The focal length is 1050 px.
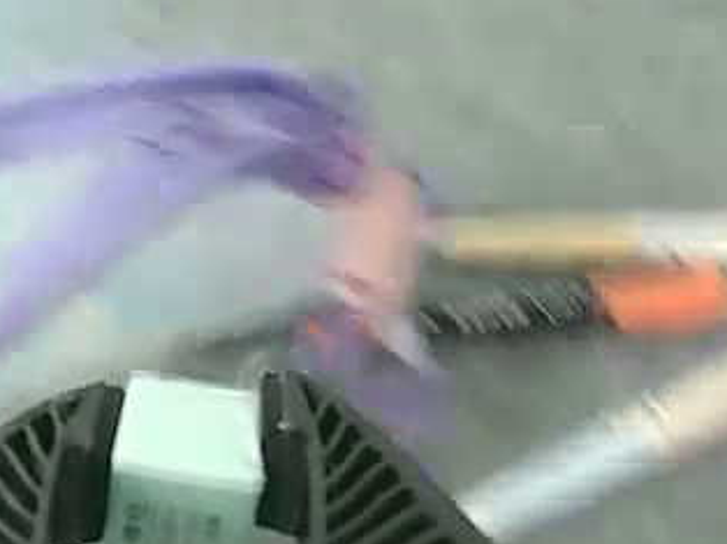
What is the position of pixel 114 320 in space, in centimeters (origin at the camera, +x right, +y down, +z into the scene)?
(-9.5, 1.9, 39.5)

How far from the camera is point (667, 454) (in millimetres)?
356

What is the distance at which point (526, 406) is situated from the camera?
14.55 inches

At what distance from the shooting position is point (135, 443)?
0.123m

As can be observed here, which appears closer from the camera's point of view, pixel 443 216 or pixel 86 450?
pixel 86 450

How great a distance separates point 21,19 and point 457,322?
0.837 ft

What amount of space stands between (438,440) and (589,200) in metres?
0.105

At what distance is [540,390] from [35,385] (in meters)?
0.182

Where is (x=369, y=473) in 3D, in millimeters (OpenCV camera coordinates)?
(1, 21, 114)

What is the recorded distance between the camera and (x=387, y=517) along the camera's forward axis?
0.109m

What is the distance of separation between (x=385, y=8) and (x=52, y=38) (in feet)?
0.506

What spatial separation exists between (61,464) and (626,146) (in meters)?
0.323

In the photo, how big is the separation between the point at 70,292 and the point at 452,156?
0.158 meters

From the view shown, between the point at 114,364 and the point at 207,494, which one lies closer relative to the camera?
the point at 207,494

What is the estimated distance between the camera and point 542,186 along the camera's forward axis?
401 mm

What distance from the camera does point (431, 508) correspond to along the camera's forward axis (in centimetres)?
10.7

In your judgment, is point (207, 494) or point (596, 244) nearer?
point (207, 494)

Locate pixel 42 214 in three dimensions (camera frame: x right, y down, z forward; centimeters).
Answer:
(-13.3, -2.4, 42.5)

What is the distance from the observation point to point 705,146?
398 mm

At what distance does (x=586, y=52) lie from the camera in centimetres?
42.2

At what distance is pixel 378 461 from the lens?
11.8 centimetres
